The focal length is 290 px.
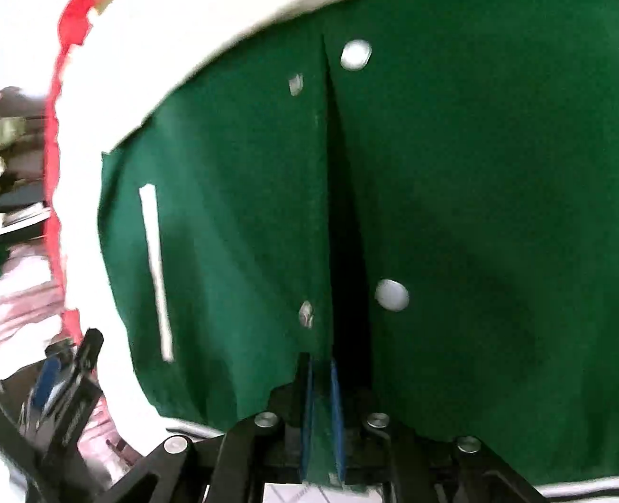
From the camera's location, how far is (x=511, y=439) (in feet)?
0.295

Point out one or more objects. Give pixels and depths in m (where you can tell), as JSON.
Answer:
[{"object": "striped hem band", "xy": [607, 492]}, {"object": "cream sleeve", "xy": [209, 41]}, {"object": "green jacket", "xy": [489, 212], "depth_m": 0.094}, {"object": "white snap", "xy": [392, 294], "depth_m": 0.112}]

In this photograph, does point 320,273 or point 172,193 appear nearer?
point 320,273

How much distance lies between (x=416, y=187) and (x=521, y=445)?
13.0cm

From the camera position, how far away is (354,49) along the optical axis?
0.348ft

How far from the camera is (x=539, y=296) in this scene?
8.8cm

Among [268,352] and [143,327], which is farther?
[143,327]

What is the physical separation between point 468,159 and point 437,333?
70mm

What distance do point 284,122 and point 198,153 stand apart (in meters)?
0.059

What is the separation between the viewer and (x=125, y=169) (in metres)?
0.216

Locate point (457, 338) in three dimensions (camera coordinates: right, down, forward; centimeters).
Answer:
(6.0, 3.4, 10.3)

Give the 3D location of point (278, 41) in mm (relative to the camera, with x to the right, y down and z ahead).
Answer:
(-17, -110, 122)

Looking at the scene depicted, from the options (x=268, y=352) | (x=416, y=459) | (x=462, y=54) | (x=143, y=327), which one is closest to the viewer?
(x=416, y=459)

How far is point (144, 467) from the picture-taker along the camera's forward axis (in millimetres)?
50

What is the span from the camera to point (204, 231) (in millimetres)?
162

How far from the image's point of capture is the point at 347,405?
85 mm

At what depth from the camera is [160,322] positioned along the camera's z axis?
0.205 m

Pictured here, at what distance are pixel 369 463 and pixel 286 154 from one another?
0.402ft
